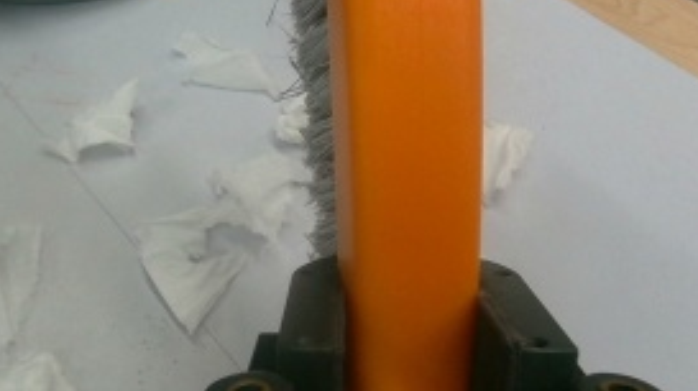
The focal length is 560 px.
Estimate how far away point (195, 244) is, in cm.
24.5
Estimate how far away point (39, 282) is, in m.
0.239
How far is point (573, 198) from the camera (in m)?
0.269
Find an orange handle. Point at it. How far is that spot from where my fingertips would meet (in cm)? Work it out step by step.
Where the fingertips would meet: pixel (395, 305), depth ≈ 11.2 cm
Orange handle: pixel (402, 11), depth ≈ 8.1 cm
Ahead = object depth − fingertip depth = 8.1 − 11.2 = -3.1 cm
Right of the fingertips ≈ -0.1 cm
Down from the fingertips ≈ -4.5 cm
Straight-line distance = √(ahead² + right² + down²) = √((-3.1)² + (-0.1)² + (-4.5)²) = 5.5 cm
